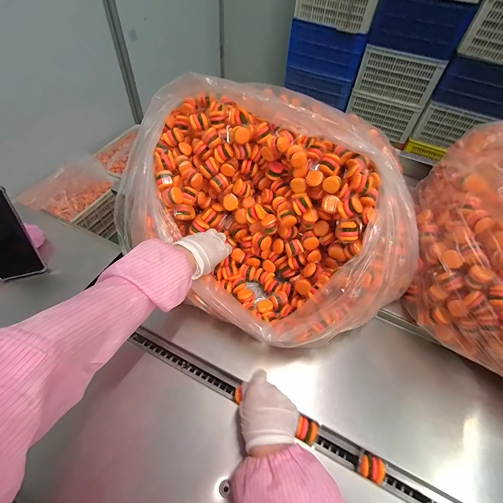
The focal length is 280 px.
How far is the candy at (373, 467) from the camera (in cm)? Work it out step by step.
Endpoints: (359, 461), (385, 475)
Physical size ≈ 4.5 cm
Size in the image = √((385 - 359)² + (475 - 461)²) = 30 px
Depth = focal length · physical size / size in the image = 280 · 4.5 / 30 = 42.0 cm
